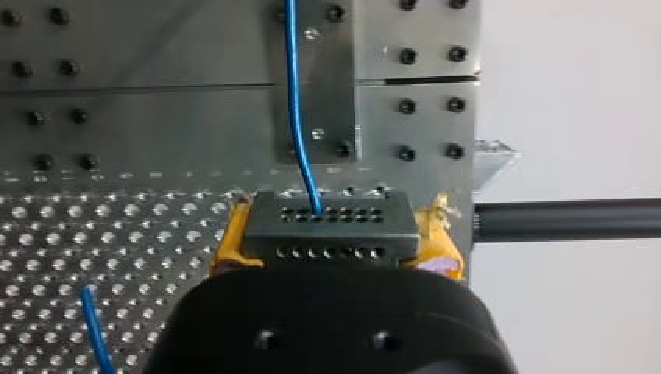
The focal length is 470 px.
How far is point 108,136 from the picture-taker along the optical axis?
0.31 metres

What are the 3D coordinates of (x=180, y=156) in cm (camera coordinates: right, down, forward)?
(-9.9, -2.4, 31.2)

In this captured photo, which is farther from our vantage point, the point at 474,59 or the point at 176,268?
the point at 176,268

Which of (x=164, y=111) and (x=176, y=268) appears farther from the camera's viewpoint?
(x=176, y=268)

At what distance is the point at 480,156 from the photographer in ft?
1.05

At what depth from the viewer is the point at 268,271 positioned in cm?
8.7

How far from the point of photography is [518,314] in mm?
376

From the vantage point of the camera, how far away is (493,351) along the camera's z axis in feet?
0.24

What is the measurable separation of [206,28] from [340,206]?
20.8 cm

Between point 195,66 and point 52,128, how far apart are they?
107 millimetres

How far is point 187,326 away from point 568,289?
14.31 inches

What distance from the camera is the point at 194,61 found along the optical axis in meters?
0.29

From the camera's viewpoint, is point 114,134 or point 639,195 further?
point 639,195

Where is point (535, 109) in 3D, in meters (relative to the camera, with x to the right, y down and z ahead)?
(0.147, -0.059, 0.333)

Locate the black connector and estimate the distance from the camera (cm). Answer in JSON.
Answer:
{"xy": [328, 226], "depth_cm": 11.8}

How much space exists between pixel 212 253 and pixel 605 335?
319 millimetres

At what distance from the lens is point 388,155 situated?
0.31m

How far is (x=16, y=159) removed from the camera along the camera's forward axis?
12.47 inches
